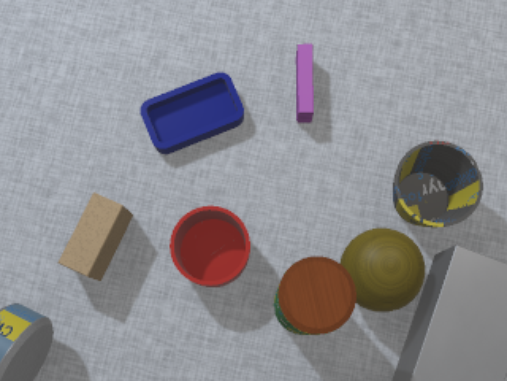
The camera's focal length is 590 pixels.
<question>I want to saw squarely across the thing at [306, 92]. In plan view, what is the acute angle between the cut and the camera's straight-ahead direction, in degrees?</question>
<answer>about 90°</answer>
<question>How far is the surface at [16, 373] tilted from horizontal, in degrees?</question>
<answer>about 90°</answer>
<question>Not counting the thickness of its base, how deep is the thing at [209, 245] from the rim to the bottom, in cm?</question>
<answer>about 3.5 cm</answer>
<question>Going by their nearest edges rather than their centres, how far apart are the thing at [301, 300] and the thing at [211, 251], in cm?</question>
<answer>about 3.3 cm</answer>
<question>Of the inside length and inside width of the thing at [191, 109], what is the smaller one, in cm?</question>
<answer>about 3.8 cm</answer>
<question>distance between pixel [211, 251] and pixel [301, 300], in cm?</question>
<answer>about 15.4 cm</answer>
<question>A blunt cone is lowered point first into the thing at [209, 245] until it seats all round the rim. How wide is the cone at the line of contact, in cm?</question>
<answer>about 6.0 cm</answer>
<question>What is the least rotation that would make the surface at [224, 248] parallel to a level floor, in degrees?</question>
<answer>about 0°</answer>
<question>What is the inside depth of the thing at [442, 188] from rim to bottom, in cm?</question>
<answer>about 5.1 cm</answer>
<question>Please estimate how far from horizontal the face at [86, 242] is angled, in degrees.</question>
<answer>about 0°</answer>
